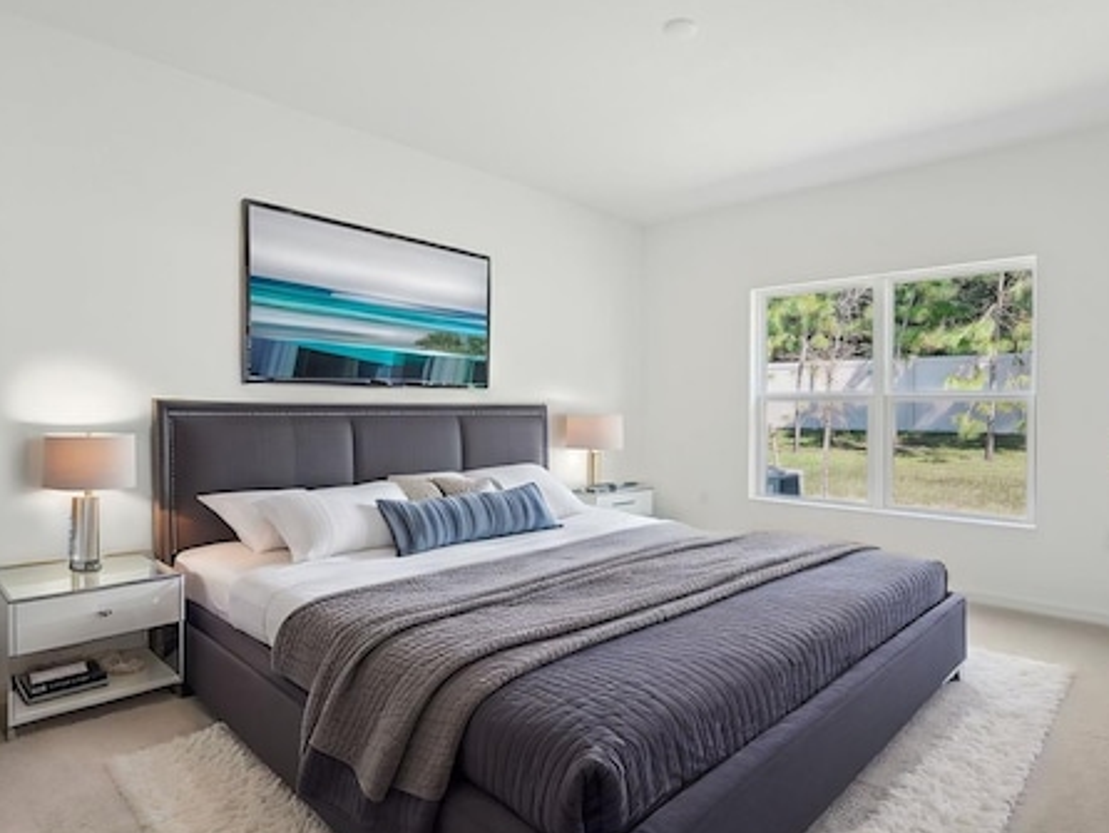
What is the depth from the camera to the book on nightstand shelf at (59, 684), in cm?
262.5
